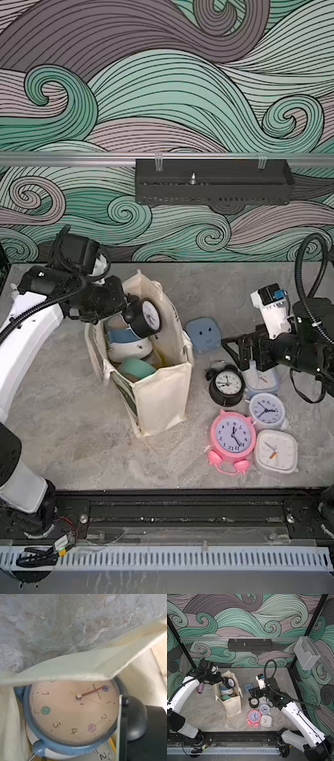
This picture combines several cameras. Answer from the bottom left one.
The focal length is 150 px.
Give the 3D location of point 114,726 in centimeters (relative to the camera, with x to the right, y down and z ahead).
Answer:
(3.8, 5.7, 17.6)

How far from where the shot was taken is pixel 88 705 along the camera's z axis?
19.2cm

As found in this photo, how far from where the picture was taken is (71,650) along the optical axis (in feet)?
1.13

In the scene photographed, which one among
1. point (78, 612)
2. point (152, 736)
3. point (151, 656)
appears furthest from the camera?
point (78, 612)

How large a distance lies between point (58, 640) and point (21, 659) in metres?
0.08

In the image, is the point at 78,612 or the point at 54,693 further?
the point at 78,612

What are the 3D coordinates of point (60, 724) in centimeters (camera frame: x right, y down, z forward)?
(-2.4, 5.1, 17.9)

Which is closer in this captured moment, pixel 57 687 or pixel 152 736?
pixel 152 736

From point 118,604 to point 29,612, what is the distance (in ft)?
0.69

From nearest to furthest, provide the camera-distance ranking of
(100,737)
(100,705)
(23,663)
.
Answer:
(100,737), (100,705), (23,663)

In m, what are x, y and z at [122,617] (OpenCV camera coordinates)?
(0.106, -0.149, 0.386)

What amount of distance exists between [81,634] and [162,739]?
0.29 meters

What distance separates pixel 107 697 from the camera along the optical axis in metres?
0.20

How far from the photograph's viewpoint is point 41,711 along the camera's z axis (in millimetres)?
184

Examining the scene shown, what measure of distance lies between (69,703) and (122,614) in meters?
0.29

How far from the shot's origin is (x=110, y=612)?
1.236ft

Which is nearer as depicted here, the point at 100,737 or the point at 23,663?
the point at 100,737

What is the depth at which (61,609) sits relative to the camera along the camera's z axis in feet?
1.12

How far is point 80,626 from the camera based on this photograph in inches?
13.88

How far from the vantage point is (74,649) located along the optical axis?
346 mm

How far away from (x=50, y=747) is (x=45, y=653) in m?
0.20

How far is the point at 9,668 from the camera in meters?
0.31

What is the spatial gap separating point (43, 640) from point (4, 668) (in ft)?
0.28
